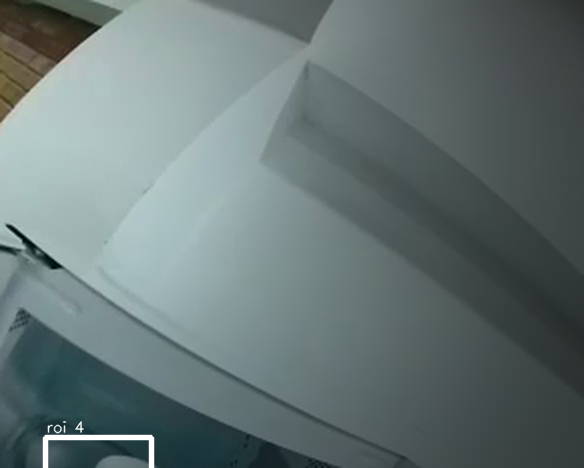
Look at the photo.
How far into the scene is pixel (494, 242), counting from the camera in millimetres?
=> 567 mm
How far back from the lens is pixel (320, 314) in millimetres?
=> 547 mm
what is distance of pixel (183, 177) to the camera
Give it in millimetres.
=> 473 mm
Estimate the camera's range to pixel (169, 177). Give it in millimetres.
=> 446 mm
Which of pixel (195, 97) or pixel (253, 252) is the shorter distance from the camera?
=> pixel (195, 97)
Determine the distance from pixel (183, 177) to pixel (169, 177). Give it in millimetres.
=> 29 mm
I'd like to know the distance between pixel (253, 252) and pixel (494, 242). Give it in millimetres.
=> 505 mm
